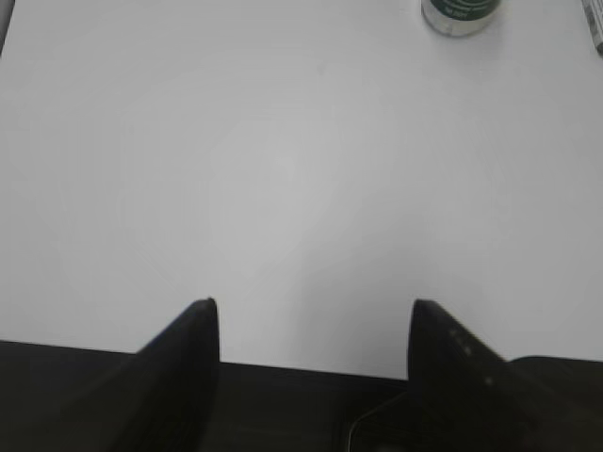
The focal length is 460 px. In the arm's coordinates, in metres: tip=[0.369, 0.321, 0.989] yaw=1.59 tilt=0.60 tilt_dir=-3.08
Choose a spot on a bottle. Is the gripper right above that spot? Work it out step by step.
Bottle: pixel (455, 18)
Spot straight below the gripper: (314, 329)
Error right in the picture ≈ 0.106 m
Error up in the picture ≈ 0.231 m
Picture right, in the arm's axes = (cos(yaw), sin(yaw)) = (cos(1.59), sin(1.59)) = (-0.019, 1.000)
Picture up, in the arm's axes = (-sin(yaw), cos(yaw)) = (-1.000, -0.019)
Move = error right × picture right + error up × picture up = 0.106 × (-0.019, 1.000) + 0.231 × (-1.000, -0.019) = (-0.233, 0.102) m
Target = tip + move = (0.369, 0.321) + (-0.233, 0.102) = (0.136, 0.423) m
Length of the move = √((-0.233)² + 0.102²) = 0.254 m
Lined up (within 0.02 m)? 0.254 ≥ 0.02, so no
